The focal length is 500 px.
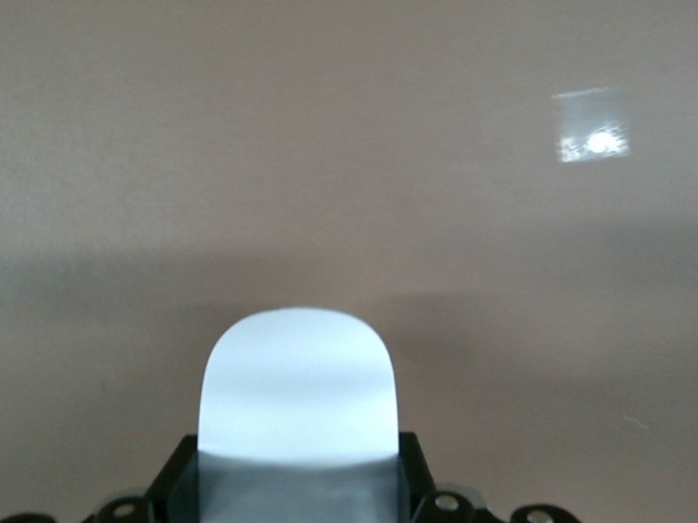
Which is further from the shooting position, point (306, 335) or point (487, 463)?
point (487, 463)

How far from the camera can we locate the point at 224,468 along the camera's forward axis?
0.140 m

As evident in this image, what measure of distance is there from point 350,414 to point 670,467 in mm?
188

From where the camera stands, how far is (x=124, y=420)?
237 mm

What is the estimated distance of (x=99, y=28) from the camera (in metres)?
0.216

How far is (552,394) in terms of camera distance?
0.770 ft

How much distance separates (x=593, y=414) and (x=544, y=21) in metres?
0.180

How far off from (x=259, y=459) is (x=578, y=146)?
0.607ft

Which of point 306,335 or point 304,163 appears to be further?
point 304,163

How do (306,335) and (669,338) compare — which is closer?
(306,335)

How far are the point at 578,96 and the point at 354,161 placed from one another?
10.1 cm

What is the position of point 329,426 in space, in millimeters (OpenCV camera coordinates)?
(-6, 48, 142)

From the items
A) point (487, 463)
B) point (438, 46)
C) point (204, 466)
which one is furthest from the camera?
point (487, 463)

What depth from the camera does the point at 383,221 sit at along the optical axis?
0.226 metres

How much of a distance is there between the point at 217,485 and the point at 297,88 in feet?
0.532

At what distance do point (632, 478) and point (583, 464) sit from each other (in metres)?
0.025

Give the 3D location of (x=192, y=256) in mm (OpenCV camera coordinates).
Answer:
(-73, -2, 228)

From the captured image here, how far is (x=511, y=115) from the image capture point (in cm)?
22.0

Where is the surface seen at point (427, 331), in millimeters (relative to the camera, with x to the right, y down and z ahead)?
(36, 33, 232)

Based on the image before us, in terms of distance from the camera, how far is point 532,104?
21.9cm

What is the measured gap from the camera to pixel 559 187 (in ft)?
0.734

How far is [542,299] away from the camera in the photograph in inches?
9.04

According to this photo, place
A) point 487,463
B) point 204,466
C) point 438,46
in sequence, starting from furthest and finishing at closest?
1. point 487,463
2. point 438,46
3. point 204,466
